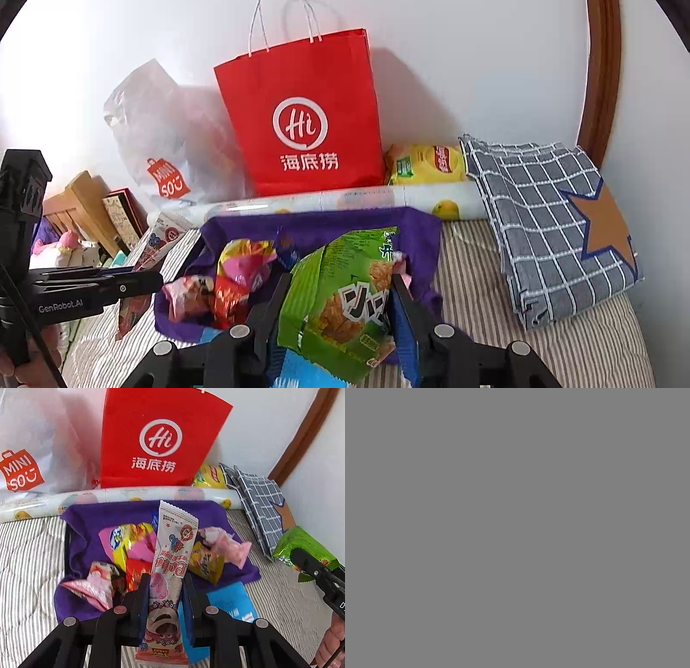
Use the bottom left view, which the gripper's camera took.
<question>If you stretched a string from the blue box at pixel (232, 601) straight to the purple cloth at pixel (113, 515), how long would it be? Give it in cm. Number only.</question>
<answer>26.2</answer>
<question>What distance is there between the spot at pixel (108, 581) and the spot at pixel (116, 478)? Give it in cm. Number only.</question>
<answer>24.0</answer>
<question>Looking at this photo, what's the depth of the purple cloth at pixel (113, 515)? Give it in cm. Number only.</question>
<answer>31.2</answer>
